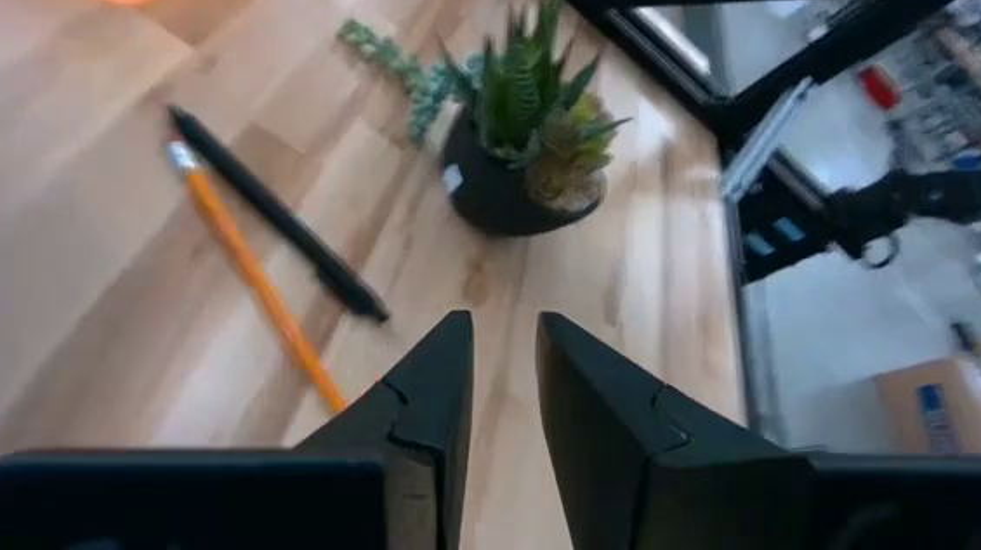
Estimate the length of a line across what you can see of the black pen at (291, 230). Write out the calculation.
Real size ≈ 14.7 cm
Edge pixels: (168, 107), (383, 322)
Size in pixels = √((383 − 168)² + (322 − 107)²) = 304 px
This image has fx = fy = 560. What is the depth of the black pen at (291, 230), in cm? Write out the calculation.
Depth = focal length × real size / size in pixels = 560 × 14.7 / 304 = 27.1 cm
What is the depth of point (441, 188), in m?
0.36
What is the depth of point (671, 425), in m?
0.06
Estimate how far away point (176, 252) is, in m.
0.24
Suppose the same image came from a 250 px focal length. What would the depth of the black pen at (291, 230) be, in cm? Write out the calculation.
Depth = focal length × real size / size in pixels = 250 × 14.7 / 304 = 12.1 cm
